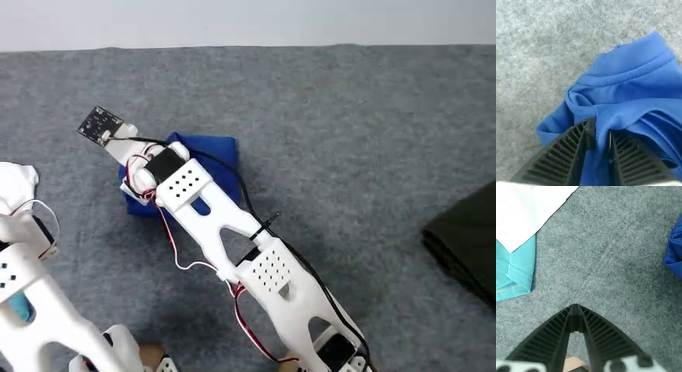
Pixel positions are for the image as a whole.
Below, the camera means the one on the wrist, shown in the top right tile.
the point at x=512, y=149 distance from lens - 0.167 m
the point at x=526, y=34 depth estimate - 0.170 m
the crumpled blue fabric shirt at x=658, y=81 z-depth - 0.136 m
the point at x=673, y=181 depth - 0.074 m
estimated depth of the point at x=637, y=51 - 0.135 m
camera range to the point at x=500, y=31 - 0.170 m
